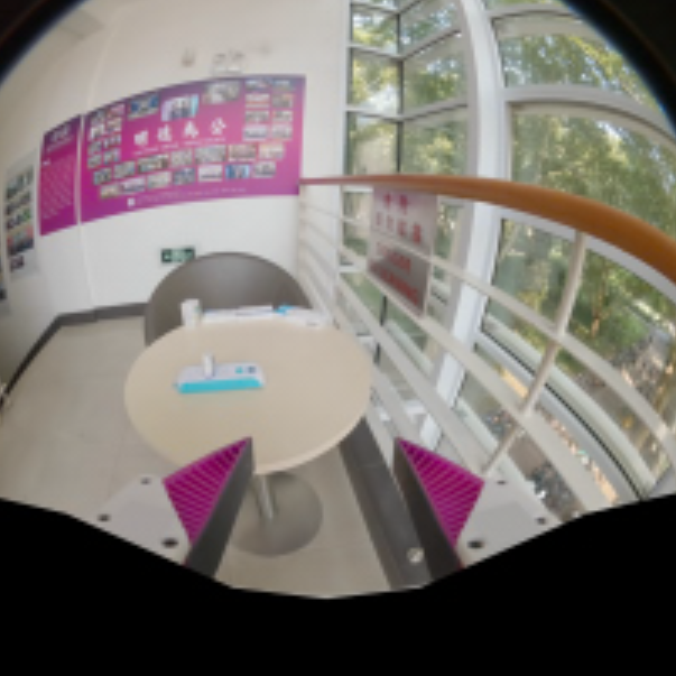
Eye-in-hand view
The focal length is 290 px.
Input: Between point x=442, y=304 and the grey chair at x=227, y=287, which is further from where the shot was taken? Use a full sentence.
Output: For the grey chair at x=227, y=287 versus point x=442, y=304, the deeper object is point x=442, y=304.
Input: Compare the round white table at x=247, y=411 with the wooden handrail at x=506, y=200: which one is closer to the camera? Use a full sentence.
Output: When the round white table at x=247, y=411 and the wooden handrail at x=506, y=200 are compared by distance to the camera, the closer is the wooden handrail.
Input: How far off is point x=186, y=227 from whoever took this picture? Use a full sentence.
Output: The camera is separated from point x=186, y=227 by 2.2 m.
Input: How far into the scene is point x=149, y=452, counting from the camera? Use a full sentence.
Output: Point x=149, y=452 sits 1.2 m from the camera.
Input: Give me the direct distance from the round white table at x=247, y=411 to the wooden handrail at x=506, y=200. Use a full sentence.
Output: The vector from the round white table at x=247, y=411 to the wooden handrail at x=506, y=200 has a length of 0.6 m.
